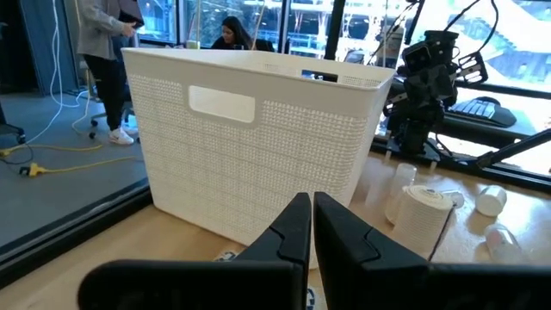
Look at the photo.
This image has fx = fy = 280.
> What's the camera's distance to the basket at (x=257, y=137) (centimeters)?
25.1cm
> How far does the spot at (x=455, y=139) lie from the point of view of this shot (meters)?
0.903m
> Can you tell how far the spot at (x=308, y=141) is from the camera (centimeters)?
23.0cm
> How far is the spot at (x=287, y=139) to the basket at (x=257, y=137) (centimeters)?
2.9cm
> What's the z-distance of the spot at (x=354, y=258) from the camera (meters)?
0.059m
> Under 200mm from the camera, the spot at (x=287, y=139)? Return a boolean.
False
